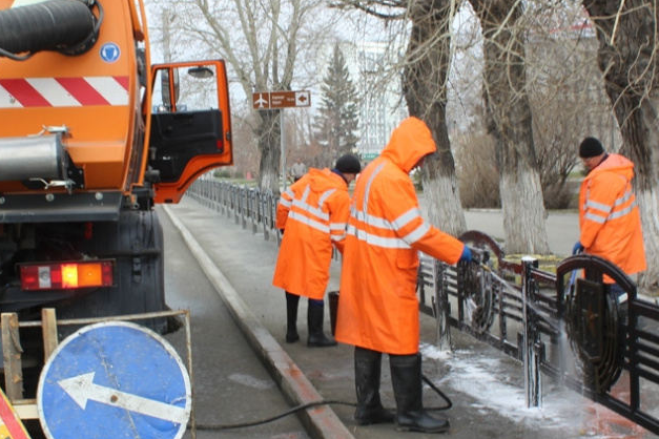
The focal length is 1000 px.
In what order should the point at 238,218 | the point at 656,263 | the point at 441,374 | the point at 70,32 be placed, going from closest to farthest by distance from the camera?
the point at 70,32
the point at 441,374
the point at 656,263
the point at 238,218

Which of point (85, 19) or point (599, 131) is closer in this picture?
point (85, 19)

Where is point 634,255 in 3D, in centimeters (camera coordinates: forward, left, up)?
(765, -227, -27)

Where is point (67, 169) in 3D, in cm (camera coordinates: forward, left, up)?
(495, 131, 25)

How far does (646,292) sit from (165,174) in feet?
17.2

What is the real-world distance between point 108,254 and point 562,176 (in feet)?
76.6

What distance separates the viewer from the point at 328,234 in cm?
839

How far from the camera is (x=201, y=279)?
14.9 m

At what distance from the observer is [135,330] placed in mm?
3464

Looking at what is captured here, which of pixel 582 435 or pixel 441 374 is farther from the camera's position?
pixel 441 374

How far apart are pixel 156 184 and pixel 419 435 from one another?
4.09 m

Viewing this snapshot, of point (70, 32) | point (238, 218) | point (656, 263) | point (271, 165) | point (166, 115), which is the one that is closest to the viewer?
point (70, 32)

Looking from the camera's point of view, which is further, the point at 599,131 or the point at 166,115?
the point at 599,131

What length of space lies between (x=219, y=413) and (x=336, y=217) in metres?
2.31

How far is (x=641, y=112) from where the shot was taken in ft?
35.2

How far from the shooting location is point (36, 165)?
4797 mm

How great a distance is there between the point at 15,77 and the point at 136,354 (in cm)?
225

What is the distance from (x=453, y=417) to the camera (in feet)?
20.1

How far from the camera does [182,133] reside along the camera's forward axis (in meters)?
9.15

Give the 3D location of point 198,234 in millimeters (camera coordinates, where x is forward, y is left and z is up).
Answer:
(22725, 2993, -347)

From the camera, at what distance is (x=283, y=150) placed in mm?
23679

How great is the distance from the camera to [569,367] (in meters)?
5.53

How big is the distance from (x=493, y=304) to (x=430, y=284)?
1.52 metres
